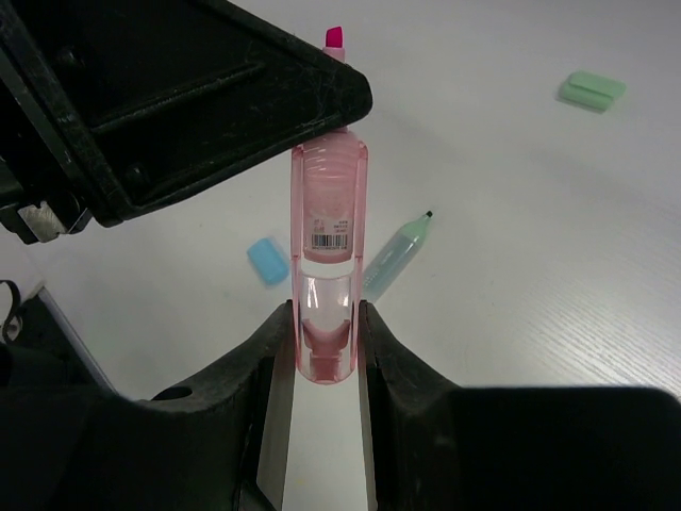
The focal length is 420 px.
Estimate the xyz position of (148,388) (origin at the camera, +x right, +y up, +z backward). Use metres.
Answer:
(-0.172, -0.114, -0.369)

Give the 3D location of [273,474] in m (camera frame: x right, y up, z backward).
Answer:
(-0.016, -0.050, -0.097)

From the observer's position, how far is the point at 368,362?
94 millimetres

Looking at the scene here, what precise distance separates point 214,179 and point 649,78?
0.384 metres

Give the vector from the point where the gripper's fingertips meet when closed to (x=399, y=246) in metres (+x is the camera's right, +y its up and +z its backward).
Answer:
(0.052, 0.029, -0.194)

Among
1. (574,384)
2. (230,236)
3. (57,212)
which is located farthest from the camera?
(230,236)

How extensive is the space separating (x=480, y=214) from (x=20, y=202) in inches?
12.12

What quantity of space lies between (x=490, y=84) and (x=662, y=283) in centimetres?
21.6

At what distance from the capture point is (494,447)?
31 mm

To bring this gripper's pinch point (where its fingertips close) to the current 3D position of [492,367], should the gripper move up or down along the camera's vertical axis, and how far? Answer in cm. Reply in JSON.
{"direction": "down", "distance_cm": 5.9}

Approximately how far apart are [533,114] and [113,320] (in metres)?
0.430

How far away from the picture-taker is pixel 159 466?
0.151 feet

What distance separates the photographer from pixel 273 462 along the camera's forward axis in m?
0.097

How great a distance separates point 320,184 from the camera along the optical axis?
13.4 cm

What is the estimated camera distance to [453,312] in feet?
1.050

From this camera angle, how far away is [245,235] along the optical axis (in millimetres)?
395

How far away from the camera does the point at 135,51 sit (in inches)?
4.04

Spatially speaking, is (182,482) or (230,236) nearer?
(182,482)

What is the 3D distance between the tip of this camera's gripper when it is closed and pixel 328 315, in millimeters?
7

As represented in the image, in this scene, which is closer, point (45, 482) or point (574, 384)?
point (45, 482)

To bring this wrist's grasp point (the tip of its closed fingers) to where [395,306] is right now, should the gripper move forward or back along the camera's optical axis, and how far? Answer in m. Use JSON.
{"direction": "forward", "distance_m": 0.185}

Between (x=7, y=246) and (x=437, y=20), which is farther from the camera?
(x=7, y=246)

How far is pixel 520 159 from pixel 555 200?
46mm

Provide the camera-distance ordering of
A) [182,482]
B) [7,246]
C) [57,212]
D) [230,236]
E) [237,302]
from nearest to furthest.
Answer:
[182,482]
[57,212]
[237,302]
[230,236]
[7,246]

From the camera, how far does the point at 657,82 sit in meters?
0.337

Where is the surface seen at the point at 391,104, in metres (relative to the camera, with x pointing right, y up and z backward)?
(0.046, 0.147, -0.401)

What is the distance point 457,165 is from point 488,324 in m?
0.138
